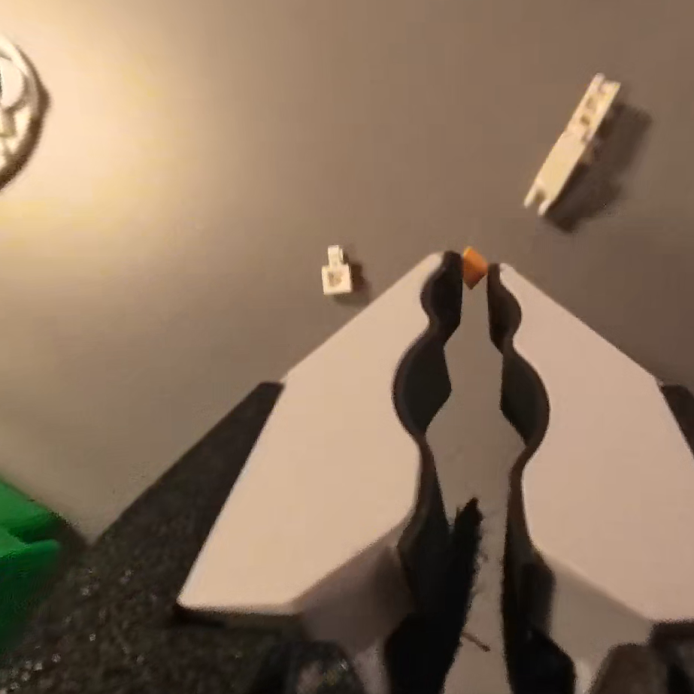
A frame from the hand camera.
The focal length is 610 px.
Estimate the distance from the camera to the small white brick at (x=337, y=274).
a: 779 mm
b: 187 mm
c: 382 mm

b: 187 mm

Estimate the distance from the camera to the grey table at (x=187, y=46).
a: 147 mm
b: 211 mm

b: 211 mm

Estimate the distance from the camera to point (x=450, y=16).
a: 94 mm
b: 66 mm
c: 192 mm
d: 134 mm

c: 192 mm

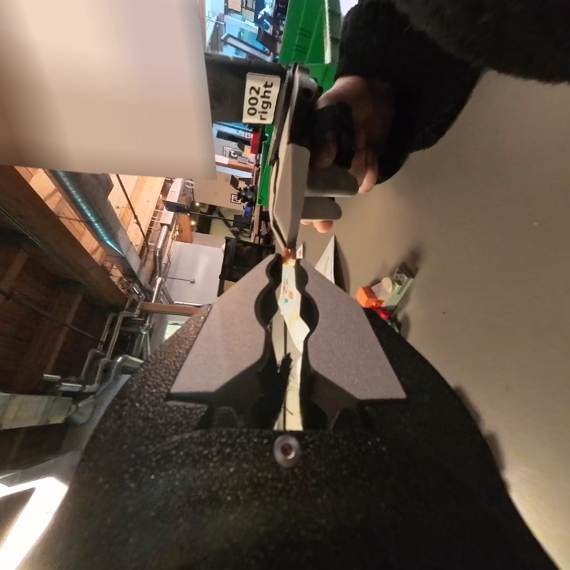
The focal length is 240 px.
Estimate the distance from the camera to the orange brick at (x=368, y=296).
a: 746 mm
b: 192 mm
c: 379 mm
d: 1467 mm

b: 192 mm

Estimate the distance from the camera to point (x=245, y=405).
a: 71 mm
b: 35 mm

a: 71 mm

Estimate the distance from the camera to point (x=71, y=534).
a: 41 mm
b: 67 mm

a: 41 mm

